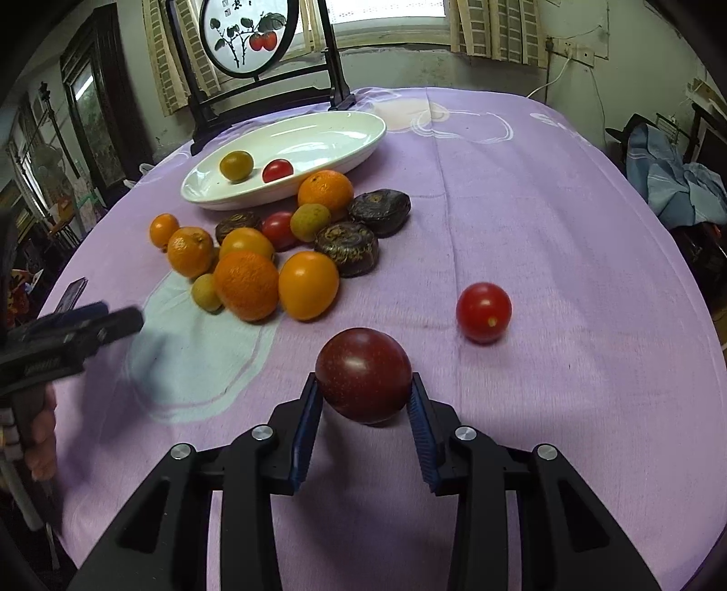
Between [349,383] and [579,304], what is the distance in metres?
0.146

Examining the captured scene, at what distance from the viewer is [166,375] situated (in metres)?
0.150

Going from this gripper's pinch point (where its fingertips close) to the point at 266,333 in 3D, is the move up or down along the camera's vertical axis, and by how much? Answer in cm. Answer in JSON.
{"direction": "up", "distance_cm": 2.2}

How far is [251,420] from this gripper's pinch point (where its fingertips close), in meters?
0.064

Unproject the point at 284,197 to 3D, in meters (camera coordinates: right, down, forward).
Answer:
(-0.072, -0.100, 0.228)

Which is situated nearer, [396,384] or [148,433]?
[396,384]

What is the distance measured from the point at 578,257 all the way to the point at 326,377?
0.618ft

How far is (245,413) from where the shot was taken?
0.433 ft

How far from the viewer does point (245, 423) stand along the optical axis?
12.9 cm

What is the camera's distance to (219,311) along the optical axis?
0.177m

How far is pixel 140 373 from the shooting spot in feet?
0.504

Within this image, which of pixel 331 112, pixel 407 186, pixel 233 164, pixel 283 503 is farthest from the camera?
pixel 331 112

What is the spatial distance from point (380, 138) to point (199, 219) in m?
0.214

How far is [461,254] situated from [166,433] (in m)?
0.221

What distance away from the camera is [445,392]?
0.126 metres

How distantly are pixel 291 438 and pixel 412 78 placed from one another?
1198mm

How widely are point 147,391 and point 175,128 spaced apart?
5.423ft

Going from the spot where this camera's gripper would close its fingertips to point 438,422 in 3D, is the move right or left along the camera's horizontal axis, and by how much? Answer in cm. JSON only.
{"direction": "right", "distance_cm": 2.3}

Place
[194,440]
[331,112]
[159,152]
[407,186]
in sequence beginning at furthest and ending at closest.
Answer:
1. [159,152]
2. [331,112]
3. [407,186]
4. [194,440]

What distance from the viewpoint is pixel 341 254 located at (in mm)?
167

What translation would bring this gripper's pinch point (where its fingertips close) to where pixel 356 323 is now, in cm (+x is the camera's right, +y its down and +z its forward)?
(-0.6, -2.9, 2.7)

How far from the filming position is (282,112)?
0.497 m

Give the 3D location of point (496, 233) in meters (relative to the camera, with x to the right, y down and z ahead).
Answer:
(0.096, -0.056, 0.184)

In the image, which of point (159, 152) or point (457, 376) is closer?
point (457, 376)

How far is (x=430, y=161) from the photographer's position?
26.2 centimetres

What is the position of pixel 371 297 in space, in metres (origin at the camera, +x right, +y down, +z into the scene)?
(0.004, -0.008, 0.166)

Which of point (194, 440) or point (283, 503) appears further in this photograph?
point (194, 440)
